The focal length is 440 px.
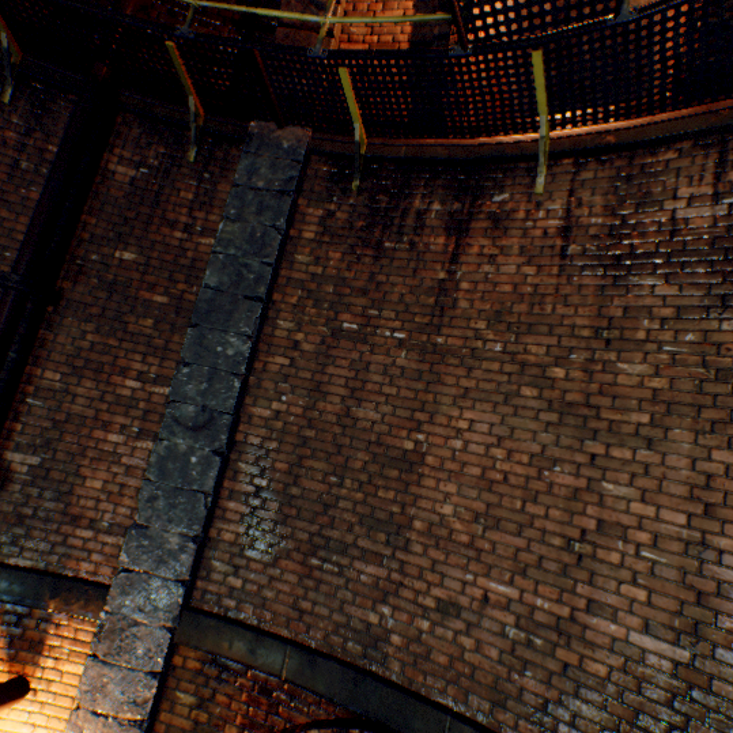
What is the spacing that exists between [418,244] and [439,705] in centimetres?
393

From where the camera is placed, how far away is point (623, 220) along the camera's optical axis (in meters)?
3.57

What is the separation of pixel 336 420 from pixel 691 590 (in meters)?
2.91

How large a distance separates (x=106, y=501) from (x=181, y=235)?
2790 millimetres

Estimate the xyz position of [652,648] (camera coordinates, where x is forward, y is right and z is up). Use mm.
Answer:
(2799, 1856, -1822)

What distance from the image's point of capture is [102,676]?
385 cm

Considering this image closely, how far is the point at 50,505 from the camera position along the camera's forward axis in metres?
4.24

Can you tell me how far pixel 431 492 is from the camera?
12.3 ft

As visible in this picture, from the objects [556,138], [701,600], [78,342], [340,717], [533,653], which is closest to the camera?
[701,600]

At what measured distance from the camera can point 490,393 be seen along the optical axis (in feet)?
12.3

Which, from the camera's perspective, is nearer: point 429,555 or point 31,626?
point 429,555

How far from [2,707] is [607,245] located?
6.43m

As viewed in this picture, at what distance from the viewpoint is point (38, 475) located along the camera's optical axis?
4276mm

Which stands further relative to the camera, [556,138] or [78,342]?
[78,342]

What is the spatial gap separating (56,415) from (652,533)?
524 cm

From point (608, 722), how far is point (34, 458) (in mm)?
5195

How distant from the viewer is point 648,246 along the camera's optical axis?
3416mm

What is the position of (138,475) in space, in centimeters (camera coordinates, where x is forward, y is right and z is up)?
(432, -222, -106)

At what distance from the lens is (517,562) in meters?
3.34

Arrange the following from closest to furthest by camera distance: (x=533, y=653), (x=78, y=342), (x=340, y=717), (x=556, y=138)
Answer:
(x=533, y=653), (x=340, y=717), (x=556, y=138), (x=78, y=342)

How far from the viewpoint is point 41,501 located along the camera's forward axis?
13.9 ft

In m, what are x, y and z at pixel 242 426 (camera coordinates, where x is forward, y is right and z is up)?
(4.34, -1.22, -0.59)
